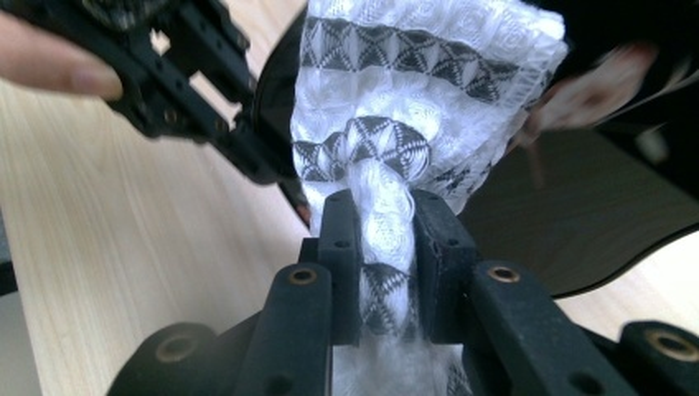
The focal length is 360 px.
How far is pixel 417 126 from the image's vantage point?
0.313 ft

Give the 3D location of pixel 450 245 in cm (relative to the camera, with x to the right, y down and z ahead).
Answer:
(2.2, 1.0, 7.5)

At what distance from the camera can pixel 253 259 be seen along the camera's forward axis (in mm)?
258

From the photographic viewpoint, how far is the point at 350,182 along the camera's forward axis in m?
0.099

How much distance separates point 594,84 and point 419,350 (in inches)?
4.00

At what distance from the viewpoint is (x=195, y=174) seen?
11.22 inches

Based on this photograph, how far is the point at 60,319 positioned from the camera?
0.234m

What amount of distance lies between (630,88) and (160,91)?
0.569 ft

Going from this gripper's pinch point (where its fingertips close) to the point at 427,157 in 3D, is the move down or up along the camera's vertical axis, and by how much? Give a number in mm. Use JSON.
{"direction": "up", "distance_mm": 19}

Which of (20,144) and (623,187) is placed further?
(20,144)

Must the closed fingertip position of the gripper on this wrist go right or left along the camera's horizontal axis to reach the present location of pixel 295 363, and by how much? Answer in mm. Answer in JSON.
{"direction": "left", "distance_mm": 16}

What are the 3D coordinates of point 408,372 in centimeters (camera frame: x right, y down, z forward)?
(1.4, 3.9, 8.1)

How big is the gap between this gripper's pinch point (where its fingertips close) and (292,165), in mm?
93

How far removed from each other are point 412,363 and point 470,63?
0.074 metres

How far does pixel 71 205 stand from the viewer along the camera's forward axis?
0.879 ft

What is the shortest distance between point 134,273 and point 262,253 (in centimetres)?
9.0

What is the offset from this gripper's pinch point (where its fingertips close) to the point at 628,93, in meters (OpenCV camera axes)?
(0.082, -0.042, 0.002)

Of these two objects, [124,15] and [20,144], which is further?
[20,144]

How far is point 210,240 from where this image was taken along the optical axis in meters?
0.263

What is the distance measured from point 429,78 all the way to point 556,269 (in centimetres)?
14.9

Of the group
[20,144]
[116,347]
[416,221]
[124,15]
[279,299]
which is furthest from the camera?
[20,144]

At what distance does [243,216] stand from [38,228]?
147mm

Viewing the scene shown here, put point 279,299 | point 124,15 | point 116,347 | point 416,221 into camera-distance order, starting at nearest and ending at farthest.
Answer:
point 279,299 → point 416,221 → point 124,15 → point 116,347

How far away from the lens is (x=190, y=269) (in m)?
0.253

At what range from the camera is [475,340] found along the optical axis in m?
0.070

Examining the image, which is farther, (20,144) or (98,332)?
(20,144)

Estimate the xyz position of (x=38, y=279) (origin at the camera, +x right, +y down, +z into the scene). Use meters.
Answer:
(-0.213, 0.056, 0.244)
